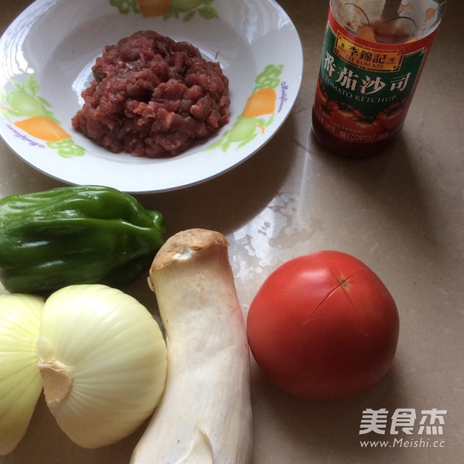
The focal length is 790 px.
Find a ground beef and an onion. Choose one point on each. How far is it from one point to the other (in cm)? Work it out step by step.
Ground beef: at (152, 97), depth ≈ 50.9 cm
Onion: at (99, 362), depth ≈ 39.8 cm
Gap in the image plane ≈ 15.2 cm
Depth gap = 50.9 − 39.8 = 11.1 cm
Straight-line distance = √(gap in the image plane² + depth gap²) = √(15.2² + 11.1²) = 18.8 cm
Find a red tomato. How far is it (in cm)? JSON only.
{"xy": [324, 325], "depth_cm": 40.3}
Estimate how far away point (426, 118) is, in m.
0.548
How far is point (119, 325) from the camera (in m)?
0.407
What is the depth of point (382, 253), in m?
0.491
